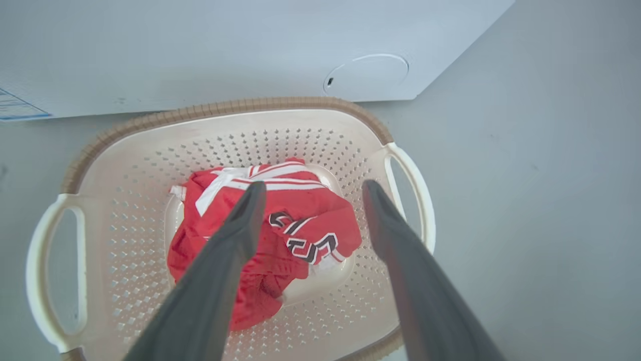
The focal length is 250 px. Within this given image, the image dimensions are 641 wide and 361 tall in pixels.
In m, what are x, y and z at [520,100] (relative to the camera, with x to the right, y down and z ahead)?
(0.421, -0.152, 0.496)

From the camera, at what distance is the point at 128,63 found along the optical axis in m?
0.243

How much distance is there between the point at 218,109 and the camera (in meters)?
0.228

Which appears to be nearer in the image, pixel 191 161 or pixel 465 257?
pixel 191 161

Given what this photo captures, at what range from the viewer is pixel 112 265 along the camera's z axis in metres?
0.223

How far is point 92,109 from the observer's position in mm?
313

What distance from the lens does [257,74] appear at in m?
0.285

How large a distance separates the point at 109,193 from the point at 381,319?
0.287m

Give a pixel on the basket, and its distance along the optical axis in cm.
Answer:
[240,141], 27.8 cm

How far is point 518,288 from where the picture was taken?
393mm

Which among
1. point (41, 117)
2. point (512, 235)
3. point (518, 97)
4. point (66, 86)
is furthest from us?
point (518, 97)

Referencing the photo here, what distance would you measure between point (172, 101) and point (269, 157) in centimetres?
14.5

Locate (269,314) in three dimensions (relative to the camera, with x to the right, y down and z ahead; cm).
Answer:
(-5.7, 16.6, 28.9)

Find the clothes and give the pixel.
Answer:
(265, 236)

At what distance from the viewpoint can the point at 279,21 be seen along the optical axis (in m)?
0.216

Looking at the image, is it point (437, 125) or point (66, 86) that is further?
point (437, 125)

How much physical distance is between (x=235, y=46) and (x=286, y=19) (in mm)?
59

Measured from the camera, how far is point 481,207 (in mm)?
421

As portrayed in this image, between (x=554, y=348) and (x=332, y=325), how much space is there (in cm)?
40.4
